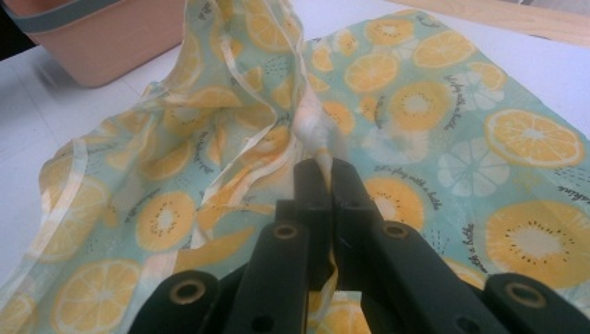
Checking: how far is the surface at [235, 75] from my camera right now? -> roughly 8.4 inches
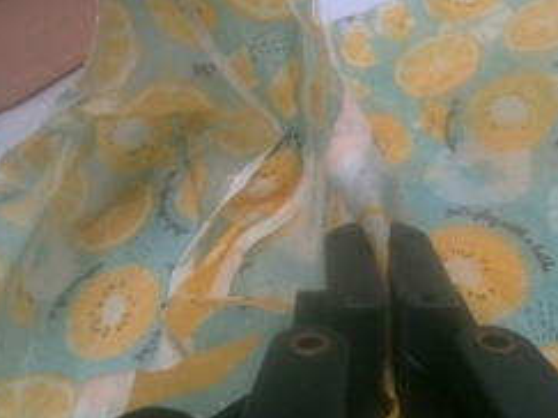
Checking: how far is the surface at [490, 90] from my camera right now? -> roughly 9.8 inches
